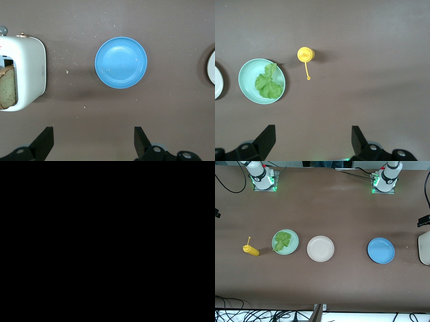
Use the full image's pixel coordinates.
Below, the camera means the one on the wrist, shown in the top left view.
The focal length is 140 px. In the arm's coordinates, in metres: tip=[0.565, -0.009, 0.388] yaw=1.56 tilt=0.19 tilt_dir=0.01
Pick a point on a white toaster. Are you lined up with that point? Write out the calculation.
White toaster: at (28, 62)
Going straight down, the gripper lands at: (99, 66)
Offset right in the image ≈ -0.205 m
Offset up in the image ≈ 0.043 m
Image right, in the arm's axes = (cos(yaw), sin(yaw)) = (cos(1.56), sin(1.56)) = (0.011, 1.000)
Image up, in the arm's axes = (-sin(yaw), cos(yaw)) = (-1.000, 0.011)
Move = offset right × image right + offset up × image up = -0.205 × (0.011, 1.000) + 0.043 × (-1.000, 0.011) = (-0.045, -0.205) m
Target = tip + move = (0.565, -0.009) + (-0.045, -0.205) = (0.520, -0.214) m
Distance to move = √((-0.045)² + (-0.205)²) = 0.210 m
Lined up (within 0.02 m)? 0.210 ≥ 0.02, so no
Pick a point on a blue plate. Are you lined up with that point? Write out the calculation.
Blue plate: at (121, 62)
Going straight down, the gripper lands at: (99, 66)
Offset right in the image ≈ 0.086 m
Offset up in the image ≈ 0.013 m
Image right, in the arm's axes = (cos(yaw), sin(yaw)) = (cos(1.56), sin(1.56)) = (0.011, 1.000)
Image up, in the arm's axes = (-sin(yaw), cos(yaw)) = (-1.000, 0.011)
Move = offset right × image right + offset up × image up = 0.086 × (0.011, 1.000) + 0.013 × (-1.000, 0.011) = (-0.012, 0.086) m
Target = tip + move = (0.565, -0.009) + (-0.012, 0.086) = (0.553, 0.077) m
Distance to move = √((-0.012)² + 0.086²) = 0.087 m
Lined up (within 0.02 m)? 0.087 ≥ 0.02, so no
